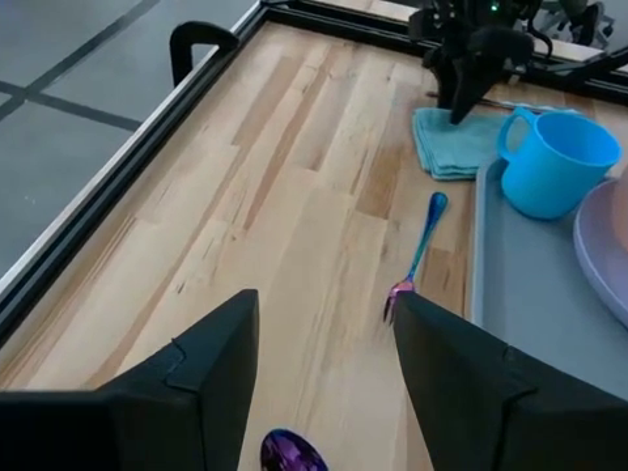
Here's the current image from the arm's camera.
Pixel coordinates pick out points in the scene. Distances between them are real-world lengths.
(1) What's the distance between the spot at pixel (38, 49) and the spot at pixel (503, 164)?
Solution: About 2434 millimeters.
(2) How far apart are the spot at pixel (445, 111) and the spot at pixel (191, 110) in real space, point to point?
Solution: My estimate is 338 millimeters.
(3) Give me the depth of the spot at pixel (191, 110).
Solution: Close to 543 millimeters.
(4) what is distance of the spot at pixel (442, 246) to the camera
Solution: Its depth is about 452 millimeters.
